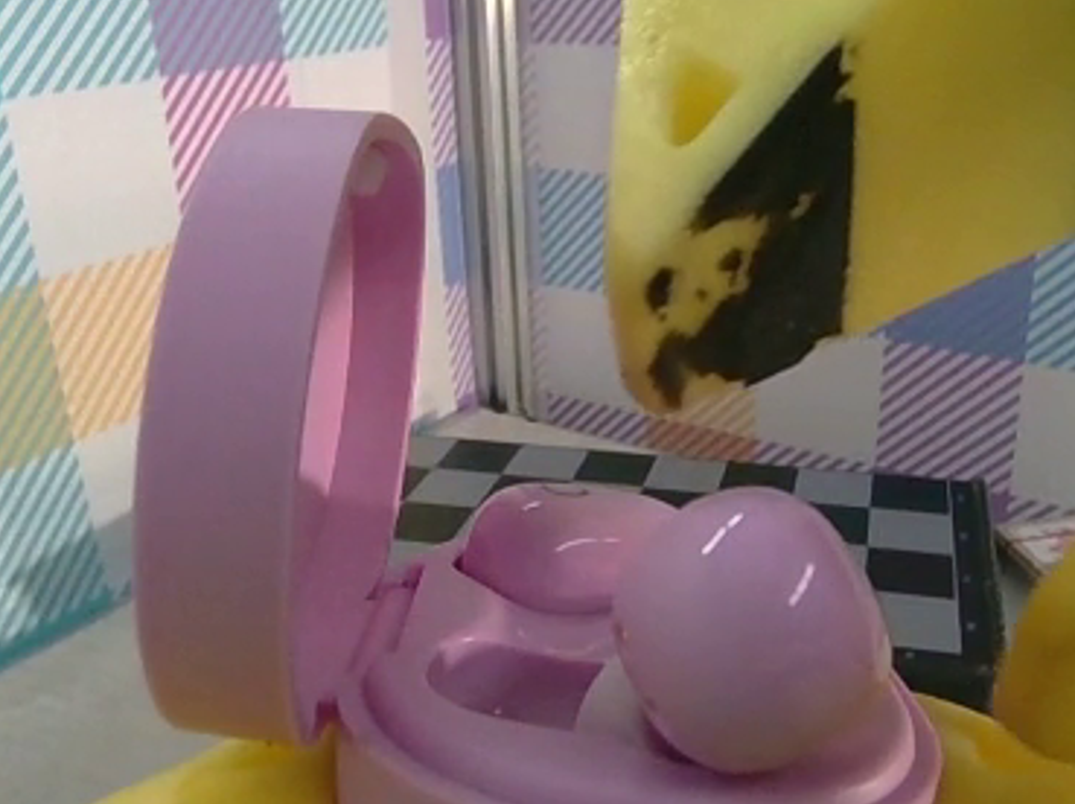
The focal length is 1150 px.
In a left-right flipped copy of this picture, which side would the purple earbud located at (738, 633) be on relative to the lid, left or right?
Left.
Suppose the image were accidentally flipped left-to-right. On which side of centre would the lid then be, right or left?
Right.
When handing tools across in bottom-to-top image order, which of the lid or the purple earbud located at (738, 633) passes over first?
The purple earbud.
